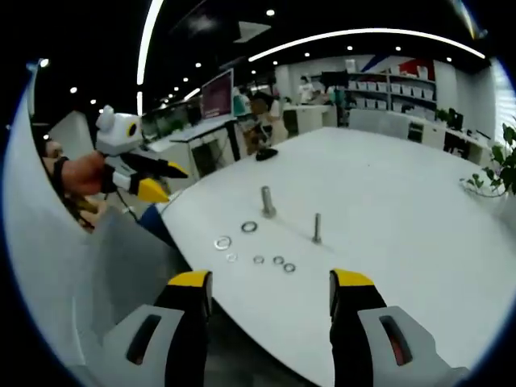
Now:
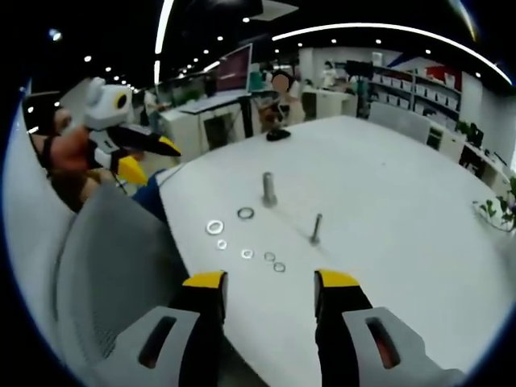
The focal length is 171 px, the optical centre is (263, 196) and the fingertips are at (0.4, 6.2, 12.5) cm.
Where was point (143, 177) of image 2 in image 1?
[164, 196]
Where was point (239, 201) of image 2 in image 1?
[240, 216]
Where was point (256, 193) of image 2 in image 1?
[256, 207]
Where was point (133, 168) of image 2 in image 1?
[154, 188]
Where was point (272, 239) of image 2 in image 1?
[278, 245]
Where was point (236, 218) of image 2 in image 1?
[241, 232]
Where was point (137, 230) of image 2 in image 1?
[148, 255]
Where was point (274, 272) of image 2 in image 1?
[285, 274]
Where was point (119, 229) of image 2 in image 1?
[133, 253]
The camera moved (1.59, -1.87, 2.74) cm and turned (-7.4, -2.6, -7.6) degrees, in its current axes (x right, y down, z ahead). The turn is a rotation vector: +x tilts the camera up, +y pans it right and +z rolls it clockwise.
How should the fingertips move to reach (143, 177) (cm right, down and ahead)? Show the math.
In image 1: (164, 196)
Lens distortion: too large to triangulate
Depth ≈ 16.8 cm
Right of the camera ≈ -14.4 cm
Down from the camera ≈ -2.3 cm
From the fingertips = (right, down, depth) − fingertips = (-14.4, -2.3, 16.8) − (0.4, 6.2, 12.5) = (-14.8, -8.5, 4.3) cm
If I closed now, would that point be between the fingertips? no
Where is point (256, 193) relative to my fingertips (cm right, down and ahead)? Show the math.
In image 1: (256, 207)
Lens distortion: small
Without the rotation = (256, 207) rotated by (7.4, 2.6, 7.6) degrees = (264, 184)
Parallax in y = 184 − 193 = -9 px, too small to triangulate
Depth ≈ 37.8 cm
Right of the camera = (x − centre x) × depth ÷ focal length = (256 − 263) × 37.8 ÷ 171 = -1.5 cm
Down from the camera = (y − centre y) × depth ÷ focal length = (193 − 196) × 37.8 ÷ 171 = -0.7 cm
From the fingertips = (right, down, depth) − fingertips = (-1.5, -0.7, 37.8) − (0.4, 6.2, 12.5) = (-1.9, -6.9, 25.3) cm
If I closed now, would that point be between the fingertips? no
